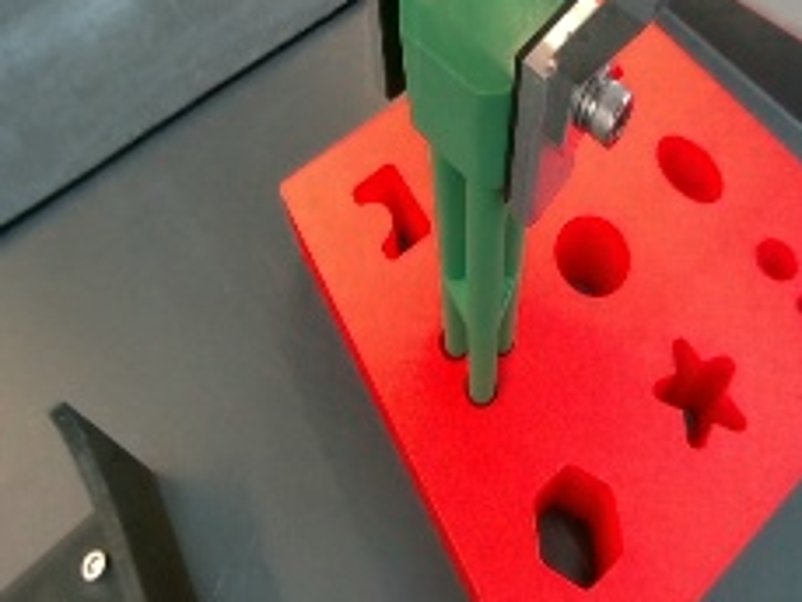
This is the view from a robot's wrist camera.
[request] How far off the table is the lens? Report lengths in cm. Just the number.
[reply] 27.7
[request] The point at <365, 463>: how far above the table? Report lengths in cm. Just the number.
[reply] 0.0
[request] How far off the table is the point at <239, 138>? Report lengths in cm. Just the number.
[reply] 0.0
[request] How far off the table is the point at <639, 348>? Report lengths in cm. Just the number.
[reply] 4.9
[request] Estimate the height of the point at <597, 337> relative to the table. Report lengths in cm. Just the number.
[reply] 4.9
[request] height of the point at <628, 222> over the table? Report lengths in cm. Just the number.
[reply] 4.9
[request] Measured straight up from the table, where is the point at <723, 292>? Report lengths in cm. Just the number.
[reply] 4.9
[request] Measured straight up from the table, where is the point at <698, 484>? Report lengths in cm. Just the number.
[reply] 5.0
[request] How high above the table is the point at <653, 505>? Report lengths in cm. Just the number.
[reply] 5.0
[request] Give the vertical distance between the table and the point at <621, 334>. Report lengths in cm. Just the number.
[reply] 4.9
